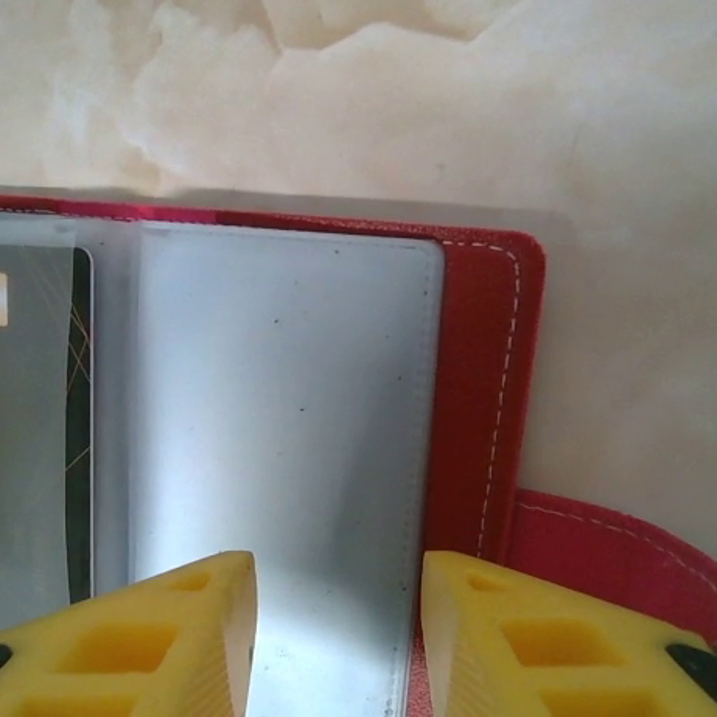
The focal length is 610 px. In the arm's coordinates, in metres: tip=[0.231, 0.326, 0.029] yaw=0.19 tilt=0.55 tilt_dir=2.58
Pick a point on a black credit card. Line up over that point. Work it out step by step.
Black credit card: pixel (5, 414)
Going straight down, the gripper lands at: (371, 549)
Offset right in the image ≈ -0.081 m
Offset up in the image ≈ 0.019 m
Image right, in the arm's axes = (cos(yaw), sin(yaw)) = (cos(0.19), sin(0.19)) = (0.982, 0.189)
Image up, in the arm's axes = (-sin(yaw), cos(yaw)) = (-0.189, 0.982)
Move = offset right × image right + offset up × image up = -0.081 × (0.982, 0.189) + 0.019 × (-0.189, 0.982) = (-0.083, 0.003) m
New position = tip + move = (0.231, 0.326) + (-0.083, 0.003) = (0.148, 0.329) m
Distance to move = √((-0.083)² + 0.003²) = 0.083 m
Lined up to begin with (within 0.02 m)? 0.083 ≥ 0.02, so no
